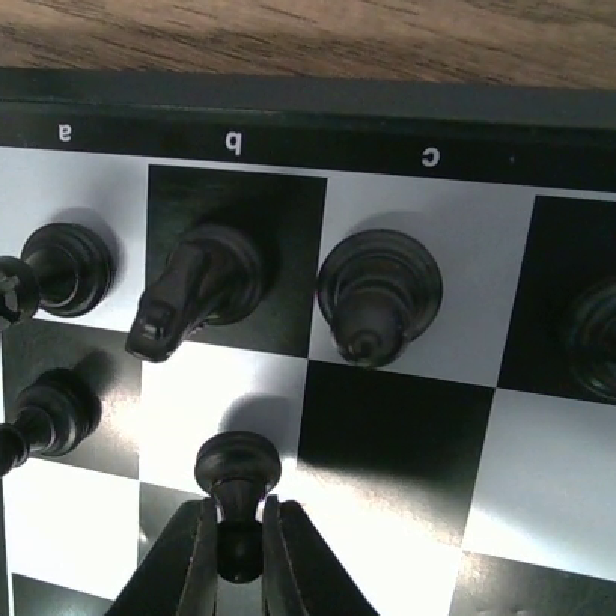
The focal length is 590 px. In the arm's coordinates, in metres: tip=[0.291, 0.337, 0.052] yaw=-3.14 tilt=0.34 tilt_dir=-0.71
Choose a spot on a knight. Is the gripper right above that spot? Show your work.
Knight: pixel (202, 285)
Where the gripper would land: (238, 534)
Gap right in the picture ≈ -0.005 m
Gap up in the picture ≈ 0.041 m
Picture right, in the arm's axes = (cos(yaw), sin(yaw)) = (cos(-3.14), sin(-3.14)) = (-1.000, -0.002)
Picture up, in the arm's axes = (-sin(yaw), cos(yaw)) = (0.002, -1.000)
Move = gap right * picture right + gap up * picture up = -0.005 * (-1.000, -0.002) + 0.041 * (0.002, -1.000) = (0.005, -0.041) m
Target = tip + move = (0.291, 0.337) + (0.005, -0.041) = (0.296, 0.296) m
Length of the move = sqrt(0.005^2 + (-0.041)^2) = 0.041 m
Lined up (within 0.02 m)? 0.041 >= 0.02, so no
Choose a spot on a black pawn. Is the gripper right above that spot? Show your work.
Black pawn: pixel (235, 466)
Where the gripper would land: (238, 534)
Gap right in the picture ≈ -0.003 m
Gap up in the picture ≈ 0.006 m
Picture right, in the arm's axes = (cos(yaw), sin(yaw)) = (cos(-3.14), sin(-3.14)) = (-1.000, -0.002)
Picture up, in the arm's axes = (-sin(yaw), cos(yaw)) = (0.002, -1.000)
Move = gap right * picture right + gap up * picture up = -0.003 * (-1.000, -0.002) + 0.006 * (0.002, -1.000) = (0.003, -0.006) m
Target = tip + move = (0.291, 0.337) + (0.003, -0.006) = (0.294, 0.331) m
Length of the move = sqrt(0.003^2 + (-0.006)^2) = 0.007 m
Lined up (within 0.02 m)? 0.007 < 0.02, so yes
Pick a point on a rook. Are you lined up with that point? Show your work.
Rook: pixel (59, 270)
Where the gripper would land: (238, 534)
Gap right in the picture ≈ -0.033 m
Gap up in the picture ≈ 0.041 m
Picture right, in the arm's axes = (cos(yaw), sin(yaw)) = (cos(-3.14), sin(-3.14)) = (-1.000, -0.002)
Picture up, in the arm's axes = (-sin(yaw), cos(yaw)) = (0.002, -1.000)
Move = gap right * picture right + gap up * picture up = -0.033 * (-1.000, -0.002) + 0.041 * (0.002, -1.000) = (0.033, -0.041) m
Target = tip + move = (0.291, 0.337) + (0.033, -0.041) = (0.324, 0.296) m
Length of the move = sqrt(0.033^2 + (-0.041)^2) = 0.053 m
Lined up (within 0.02 m)? 0.053 >= 0.02, so no
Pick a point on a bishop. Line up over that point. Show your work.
Bishop: pixel (375, 292)
Where the gripper would land: (238, 534)
Gap right in the picture ≈ 0.020 m
Gap up in the picture ≈ 0.042 m
Picture right, in the arm's axes = (cos(yaw), sin(yaw)) = (cos(-3.14), sin(-3.14)) = (-1.000, -0.002)
Picture up, in the arm's axes = (-sin(yaw), cos(yaw)) = (0.002, -1.000)
Move = gap right * picture right + gap up * picture up = 0.020 * (-1.000, -0.002) + 0.042 * (0.002, -1.000) = (-0.020, -0.042) m
Target = tip + move = (0.291, 0.337) + (-0.020, -0.042) = (0.271, 0.295) m
Length of the move = sqrt((-0.020)^2 + (-0.042)^2) = 0.047 m
Lined up before moving (within 0.02 m)? 0.047 >= 0.02, so no
